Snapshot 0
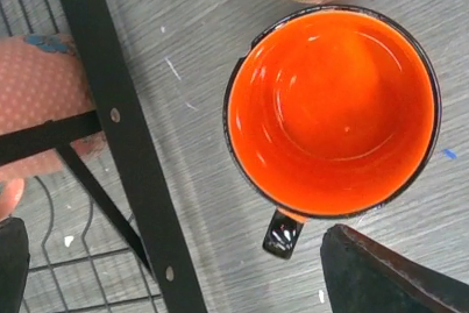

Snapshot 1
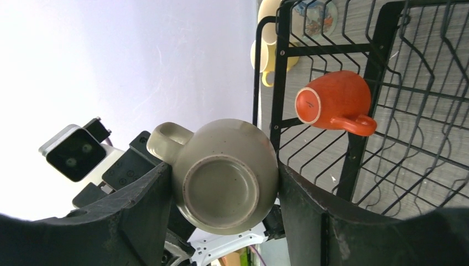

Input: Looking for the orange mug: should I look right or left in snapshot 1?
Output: right
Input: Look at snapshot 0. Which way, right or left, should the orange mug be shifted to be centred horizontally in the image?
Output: left
